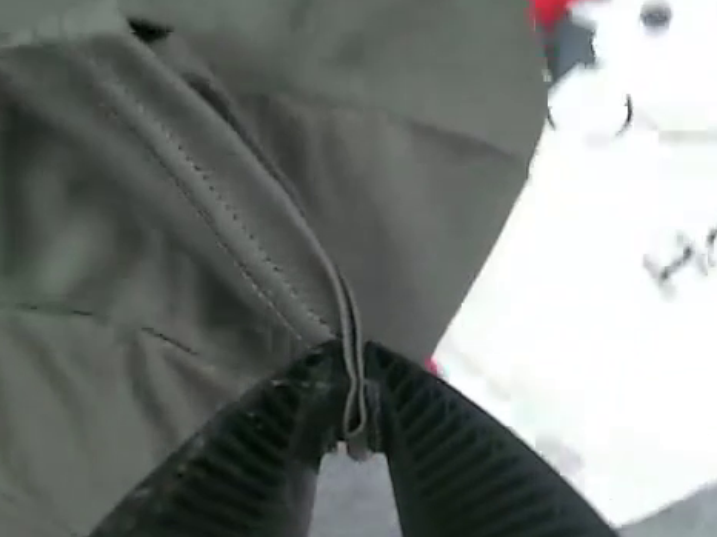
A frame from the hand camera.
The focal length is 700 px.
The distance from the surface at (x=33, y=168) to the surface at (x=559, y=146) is 0.152 metres.
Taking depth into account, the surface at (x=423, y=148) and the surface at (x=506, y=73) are 0.034 metres apart.
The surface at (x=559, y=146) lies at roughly 0.210 metres from the camera.
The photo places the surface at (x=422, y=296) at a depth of 0.209 metres.
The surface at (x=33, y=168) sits 0.201 metres from the camera.
